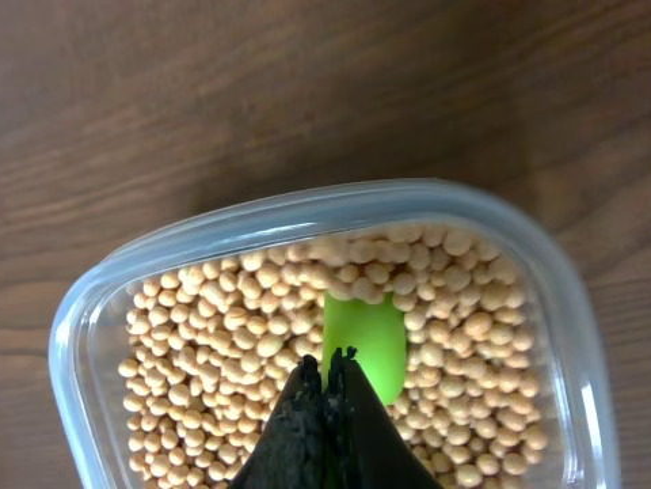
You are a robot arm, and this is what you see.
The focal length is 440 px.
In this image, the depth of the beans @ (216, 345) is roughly 14 centimetres.
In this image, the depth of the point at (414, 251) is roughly 12 centimetres.
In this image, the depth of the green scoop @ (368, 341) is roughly 12 centimetres.
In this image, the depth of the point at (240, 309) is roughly 14 centimetres.
